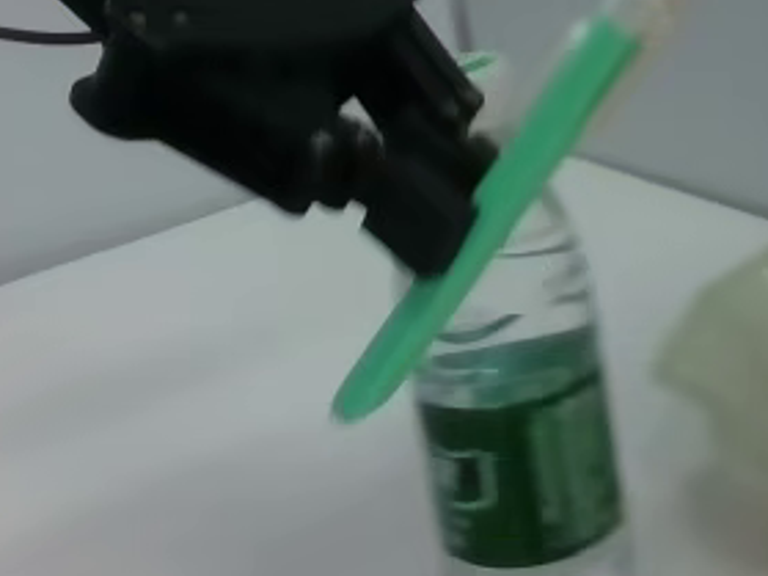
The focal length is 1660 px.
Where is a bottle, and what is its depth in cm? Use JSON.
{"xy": [513, 384], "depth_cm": 48.8}
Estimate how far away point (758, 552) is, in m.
0.547
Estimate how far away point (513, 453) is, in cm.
49.3
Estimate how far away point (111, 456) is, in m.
0.706
